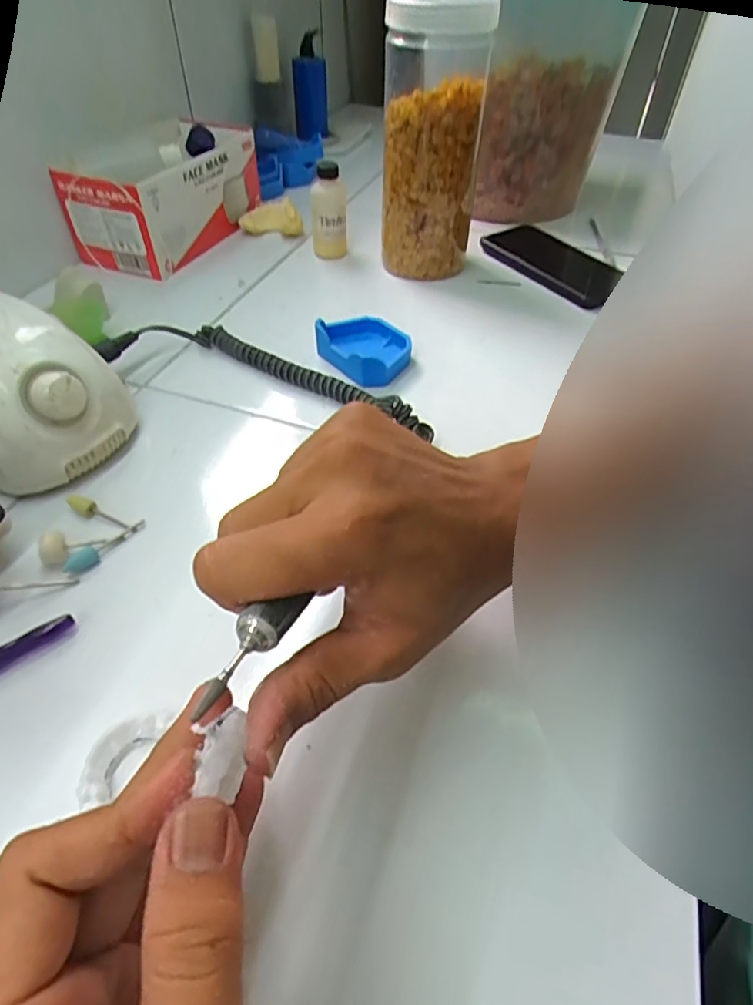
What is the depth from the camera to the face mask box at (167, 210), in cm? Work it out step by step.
Edge pixels: (70, 235), (256, 164)
True size parallel to the image plane ~ 21.4 cm
Size in the image = sqrt((256 - 70)**2 + (235 - 164)**2) = 199 px
Focal length ~ 550 px
Distance = focal length * true size / size in the image = 550 * 21.4 / 199 = 59.1 cm
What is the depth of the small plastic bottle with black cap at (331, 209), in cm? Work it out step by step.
Edge pixels: (326, 158), (330, 260)
True size parallel to the image plane ~ 10.5 cm
Size in the image = sqrt((330 - 326)**2 + (260 - 158)**2) = 102 px
Distance = focal length * true size / size in the image = 550 * 10.5 / 102 = 56.6 cm
